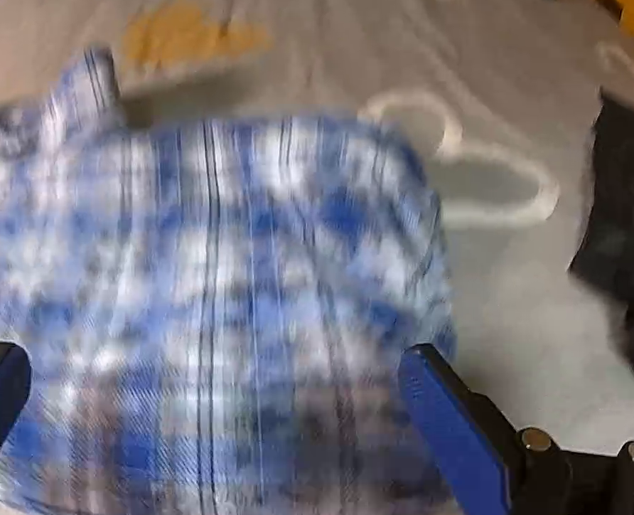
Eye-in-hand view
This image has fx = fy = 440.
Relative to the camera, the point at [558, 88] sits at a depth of 317 mm.
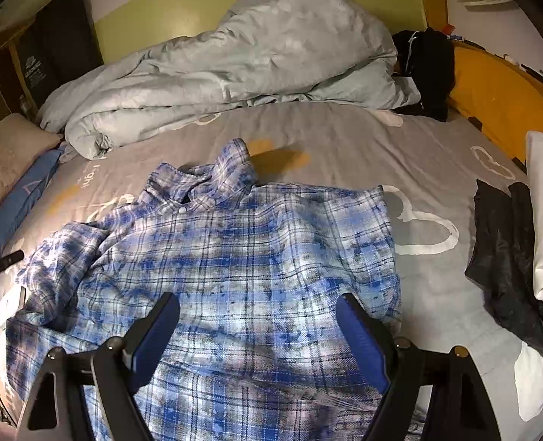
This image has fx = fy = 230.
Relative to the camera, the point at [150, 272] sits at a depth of 244 mm.
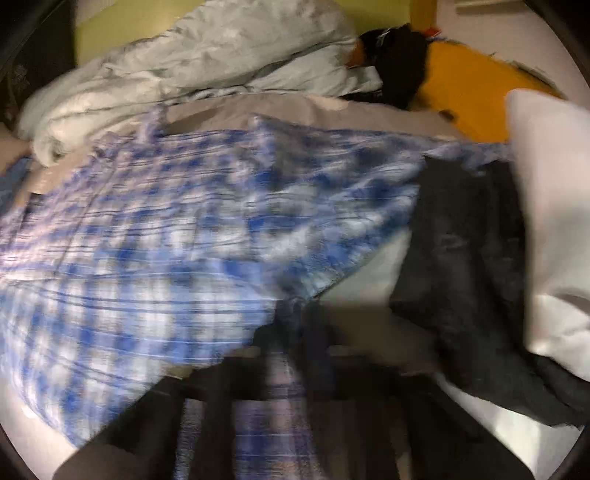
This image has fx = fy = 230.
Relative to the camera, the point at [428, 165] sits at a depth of 148 mm.
